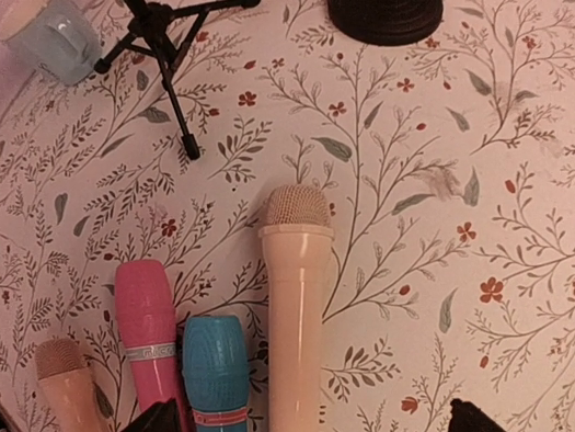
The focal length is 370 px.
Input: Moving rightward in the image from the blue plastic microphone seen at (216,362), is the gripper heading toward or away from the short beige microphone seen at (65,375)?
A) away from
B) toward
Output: A)
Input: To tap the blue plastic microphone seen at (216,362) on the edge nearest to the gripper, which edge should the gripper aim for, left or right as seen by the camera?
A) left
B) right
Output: B)
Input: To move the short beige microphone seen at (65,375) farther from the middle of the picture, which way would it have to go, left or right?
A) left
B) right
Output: A)
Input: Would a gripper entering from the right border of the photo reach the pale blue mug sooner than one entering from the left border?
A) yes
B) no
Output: B)
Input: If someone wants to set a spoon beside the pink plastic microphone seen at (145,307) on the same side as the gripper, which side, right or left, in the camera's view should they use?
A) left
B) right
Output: B)
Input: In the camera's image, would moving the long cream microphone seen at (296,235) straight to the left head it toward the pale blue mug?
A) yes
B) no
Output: A)
